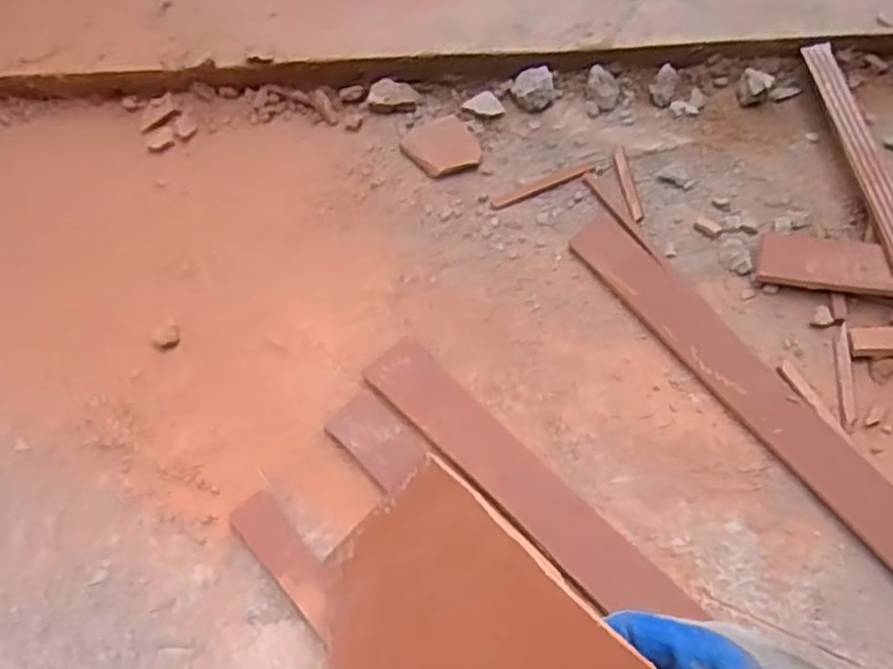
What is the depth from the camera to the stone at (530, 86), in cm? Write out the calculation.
Edge pixels: (532, 67), (532, 113)
Actual size across the view ≈ 5.3 cm
Size in pixels = 113 - 67 = 46 px
Focal length ≈ 740 px
Distance from the camera = focal length * actual size / size in pixels = 740 * 5.3 / 46 = 85.3 cm
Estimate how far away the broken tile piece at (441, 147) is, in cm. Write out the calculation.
Edge pixels: (407, 157), (475, 136)
Actual size across the view ≈ 8.1 cm
Size in pixels = sqrt((475 - 407)^2 + (157 - 136)^2) = 71 px
Distance from the camera = focal length * actual size / size in pixels = 740 * 8.1 / 71 = 84.4 cm
